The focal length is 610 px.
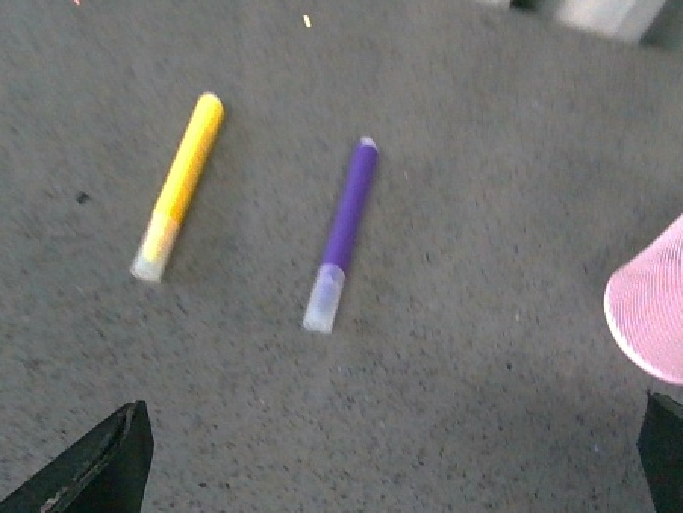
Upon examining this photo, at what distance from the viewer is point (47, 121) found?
1.257 ft

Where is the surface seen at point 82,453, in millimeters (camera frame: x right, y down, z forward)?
(-35, 27, 80)

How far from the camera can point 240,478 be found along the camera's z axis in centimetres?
28.0

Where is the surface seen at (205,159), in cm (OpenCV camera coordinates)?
(-8.4, -6.0, 37.7)

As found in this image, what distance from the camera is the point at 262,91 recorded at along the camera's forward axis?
1.378 feet

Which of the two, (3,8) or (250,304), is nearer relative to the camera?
(250,304)

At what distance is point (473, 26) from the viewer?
1.609ft

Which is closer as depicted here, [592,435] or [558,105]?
[592,435]

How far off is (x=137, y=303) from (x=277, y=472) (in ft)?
0.388

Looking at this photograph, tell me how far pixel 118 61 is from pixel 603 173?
341 mm

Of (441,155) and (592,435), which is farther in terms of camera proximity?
(441,155)

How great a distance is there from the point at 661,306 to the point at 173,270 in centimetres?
26.0

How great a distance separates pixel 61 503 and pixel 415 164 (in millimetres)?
353

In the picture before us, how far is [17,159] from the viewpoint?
0.365 metres

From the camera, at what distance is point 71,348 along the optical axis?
30.4 cm

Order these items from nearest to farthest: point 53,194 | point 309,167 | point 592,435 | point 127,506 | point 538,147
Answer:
point 127,506, point 592,435, point 53,194, point 309,167, point 538,147

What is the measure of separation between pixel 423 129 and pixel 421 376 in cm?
18.1

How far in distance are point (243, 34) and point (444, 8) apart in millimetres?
166

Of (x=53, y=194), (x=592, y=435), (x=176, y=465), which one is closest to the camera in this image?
(x=176, y=465)

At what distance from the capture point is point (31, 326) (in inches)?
12.12

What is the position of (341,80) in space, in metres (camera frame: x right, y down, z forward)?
(0.000, -0.124, 0.436)

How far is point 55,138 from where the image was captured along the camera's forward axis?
0.377 m

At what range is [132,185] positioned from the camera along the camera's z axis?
0.363 metres
